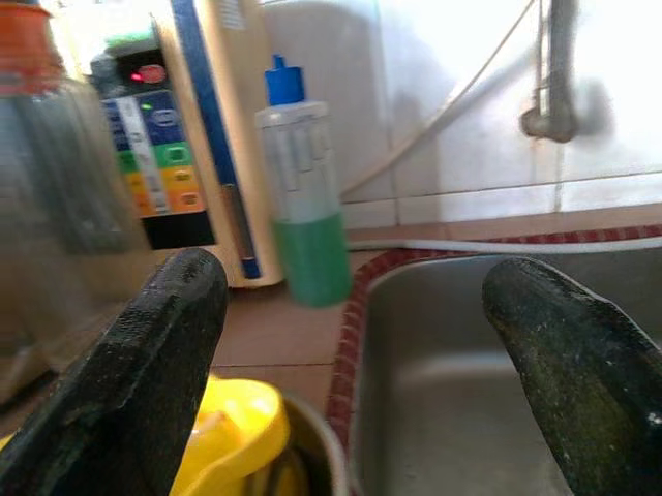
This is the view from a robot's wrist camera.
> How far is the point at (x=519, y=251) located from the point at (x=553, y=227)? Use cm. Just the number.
6.6
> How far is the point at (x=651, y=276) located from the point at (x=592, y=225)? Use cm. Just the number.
7.4
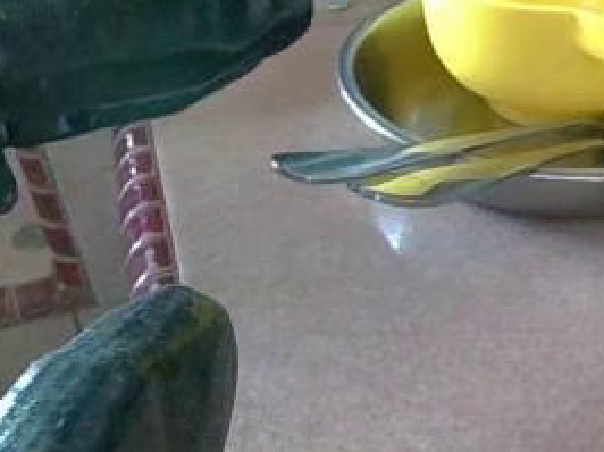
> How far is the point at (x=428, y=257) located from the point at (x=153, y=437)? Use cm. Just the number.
21.3
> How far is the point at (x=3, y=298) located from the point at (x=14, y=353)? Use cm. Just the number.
2.9
